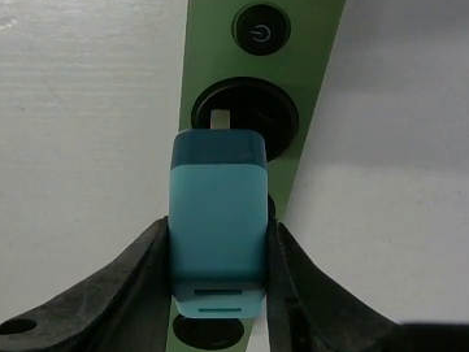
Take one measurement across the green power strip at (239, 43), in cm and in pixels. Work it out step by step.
Physical size ≈ 4.5 cm
Edges: (187, 30), (327, 65)
Size in pixels = √((327 - 187)² + (65 - 30)²) = 144 px
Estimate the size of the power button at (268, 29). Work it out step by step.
Physical size ≈ 1.6 cm
Edges: (234, 29), (289, 29)
Size in pixels = 289 - 234 = 55 px
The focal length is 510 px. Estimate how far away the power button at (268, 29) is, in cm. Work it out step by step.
Depth = focal length × physical size / size in pixels = 510 × 1.6 / 55 = 14.8 cm
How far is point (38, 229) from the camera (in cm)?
26.5
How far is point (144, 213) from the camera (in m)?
0.252
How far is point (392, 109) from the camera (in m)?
0.204
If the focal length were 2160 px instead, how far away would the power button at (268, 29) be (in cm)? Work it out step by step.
Depth = focal length × physical size / size in pixels = 2160 × 1.6 / 55 = 62.8 cm
